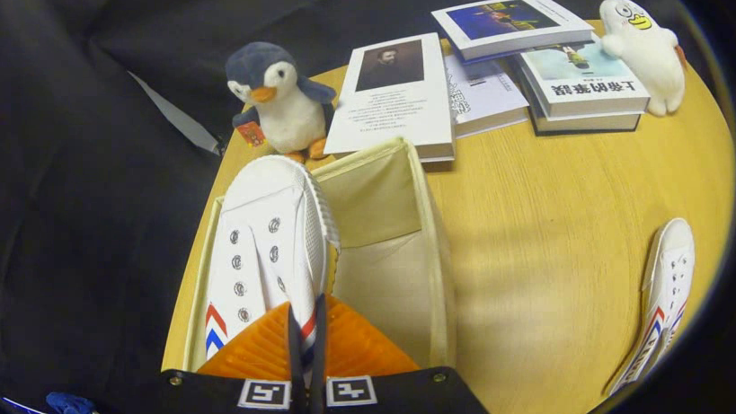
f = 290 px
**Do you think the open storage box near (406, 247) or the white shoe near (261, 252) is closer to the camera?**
white shoe

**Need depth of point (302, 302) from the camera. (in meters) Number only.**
0.127

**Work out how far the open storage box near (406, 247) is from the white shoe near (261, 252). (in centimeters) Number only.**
22.0

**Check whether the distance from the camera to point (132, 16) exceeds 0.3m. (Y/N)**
Y

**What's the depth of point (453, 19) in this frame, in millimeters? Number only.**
383

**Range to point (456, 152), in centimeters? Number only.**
39.2

